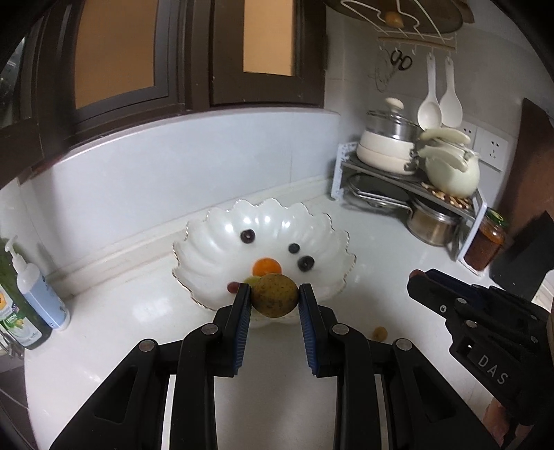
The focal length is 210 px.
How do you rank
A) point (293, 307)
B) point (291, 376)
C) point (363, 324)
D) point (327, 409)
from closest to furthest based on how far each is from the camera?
point (293, 307) → point (327, 409) → point (291, 376) → point (363, 324)

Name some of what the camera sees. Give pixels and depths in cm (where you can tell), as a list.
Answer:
- white scalloped bowl (208, 242): 38.0 cm
- cream kettle (452, 170): 33.1 cm
- brownish-yellow round fruit (274, 294): 11.2 cm
- orange fruit (267, 267): 32.2 cm
- jar (485, 242)
- metal rack (409, 183): 42.0 cm

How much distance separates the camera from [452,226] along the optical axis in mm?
388

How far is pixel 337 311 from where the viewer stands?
301 millimetres

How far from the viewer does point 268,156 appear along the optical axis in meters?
0.459

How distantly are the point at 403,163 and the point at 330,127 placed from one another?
22.7 centimetres

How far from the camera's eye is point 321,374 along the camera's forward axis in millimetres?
66

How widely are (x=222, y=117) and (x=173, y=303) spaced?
1.114 feet

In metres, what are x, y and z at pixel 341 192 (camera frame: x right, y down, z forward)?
(0.196, -0.124, 0.597)

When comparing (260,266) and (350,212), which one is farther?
(350,212)

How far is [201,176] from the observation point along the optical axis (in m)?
0.385

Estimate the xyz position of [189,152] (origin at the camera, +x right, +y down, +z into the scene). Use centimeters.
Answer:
(-15.5, -15.0, 34.4)

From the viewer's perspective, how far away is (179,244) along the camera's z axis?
31.8 centimetres

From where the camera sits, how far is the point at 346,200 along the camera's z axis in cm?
61.1

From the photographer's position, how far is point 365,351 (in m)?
0.063

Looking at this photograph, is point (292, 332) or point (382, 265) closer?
point (292, 332)

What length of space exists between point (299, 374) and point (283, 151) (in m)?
0.449

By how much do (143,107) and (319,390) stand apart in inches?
23.58
